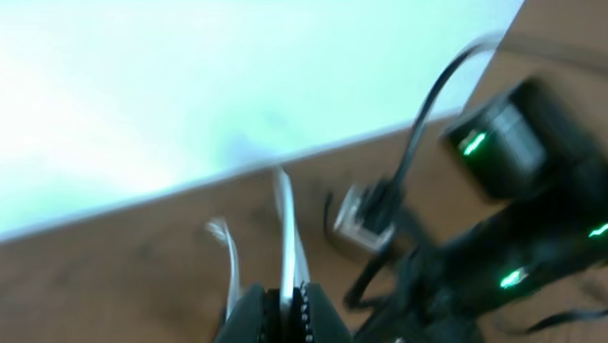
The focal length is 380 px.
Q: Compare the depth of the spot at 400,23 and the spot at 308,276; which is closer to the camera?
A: spot at 308,276
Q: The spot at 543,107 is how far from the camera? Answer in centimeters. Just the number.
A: 22.0
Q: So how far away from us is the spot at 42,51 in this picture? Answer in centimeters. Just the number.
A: 39.4
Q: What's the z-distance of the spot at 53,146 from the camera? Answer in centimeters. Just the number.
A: 47.5
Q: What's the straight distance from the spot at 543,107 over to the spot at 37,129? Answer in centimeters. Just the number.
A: 52.4
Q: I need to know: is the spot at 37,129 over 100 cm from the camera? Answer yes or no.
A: No
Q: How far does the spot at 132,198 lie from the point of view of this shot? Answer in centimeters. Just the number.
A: 61.6
